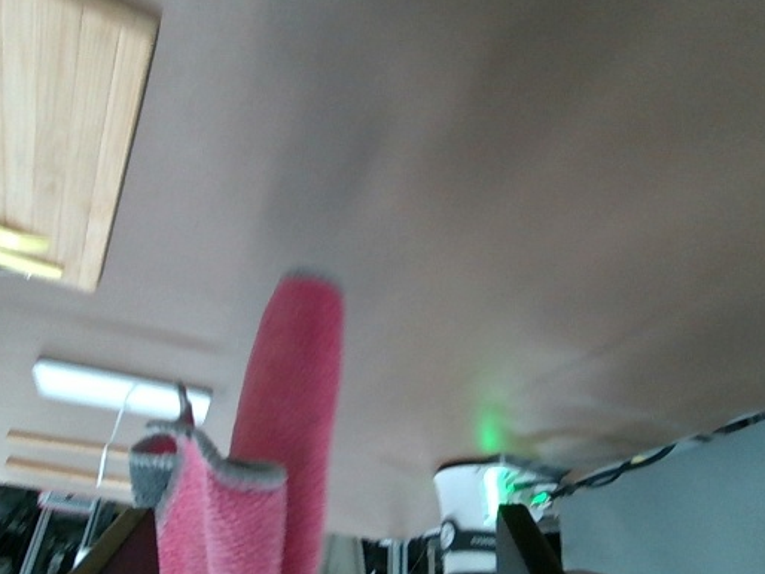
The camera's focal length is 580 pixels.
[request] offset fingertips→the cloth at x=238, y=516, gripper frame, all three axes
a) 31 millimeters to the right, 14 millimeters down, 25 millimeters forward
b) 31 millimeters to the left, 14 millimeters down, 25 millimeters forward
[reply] b
